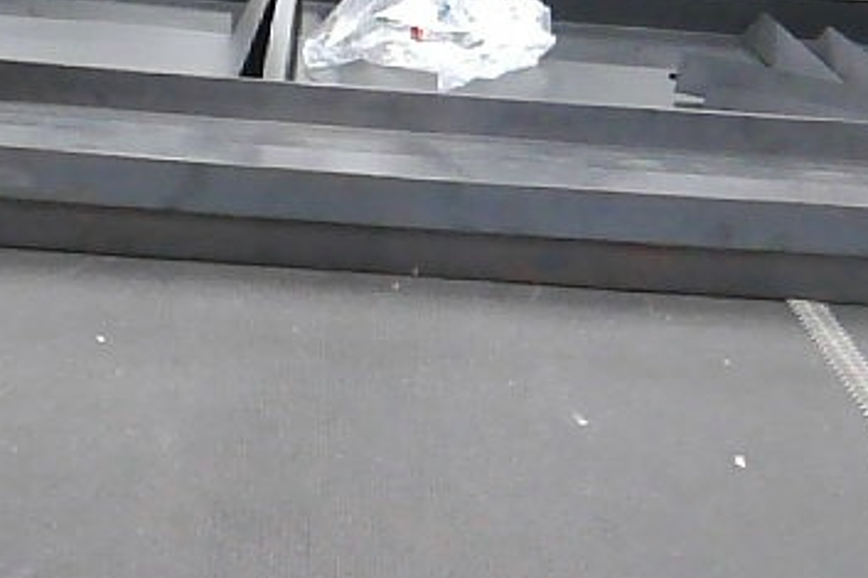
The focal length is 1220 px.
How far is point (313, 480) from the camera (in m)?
0.681
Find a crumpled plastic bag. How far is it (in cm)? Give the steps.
Position in the image: (434, 20)
Opposite edges: (333, 9), (554, 42)
Size in pixels = √((554 - 333)² + (42 - 9)²) = 223 px
Actual size ≈ 30.8 cm
Depth = focal length · actual size / size in pixels = 1220 · 30.8 / 223 = 168.5 cm
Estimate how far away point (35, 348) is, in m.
0.770
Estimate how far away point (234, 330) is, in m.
0.812
